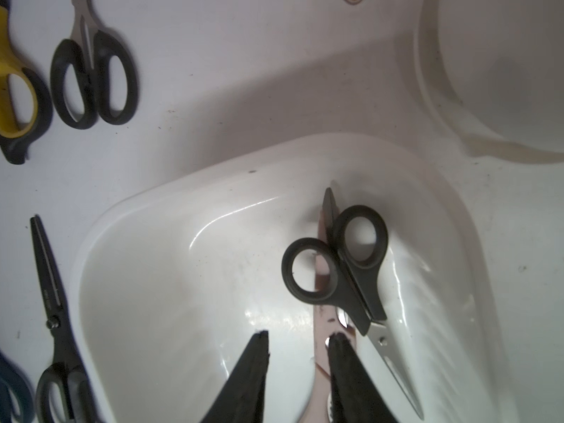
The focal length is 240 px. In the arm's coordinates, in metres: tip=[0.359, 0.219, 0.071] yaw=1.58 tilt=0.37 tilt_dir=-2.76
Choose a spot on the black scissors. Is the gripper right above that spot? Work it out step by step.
Black scissors: at (65, 373)
Going straight down, the gripper lands at: (304, 298)
Gap right in the picture ≈ -0.187 m
Gap up in the picture ≈ -0.079 m
Picture right, in the arm's axes = (cos(yaw), sin(yaw)) = (cos(1.58), sin(1.58)) = (-0.009, 1.000)
Picture up, in the arm's axes = (-sin(yaw), cos(yaw)) = (-1.000, -0.009)
Move = gap right · picture right + gap up · picture up = -0.187 · (-0.009, 1.000) + (-0.079) · (-1.000, -0.009) = (0.081, -0.186) m
Target = tip + move = (0.359, 0.219) + (0.081, -0.186) = (0.440, 0.033) m
Distance to move = √(0.081² + (-0.186)²) = 0.203 m
Lined up (within 0.02 m)? 0.203 ≥ 0.02, so no
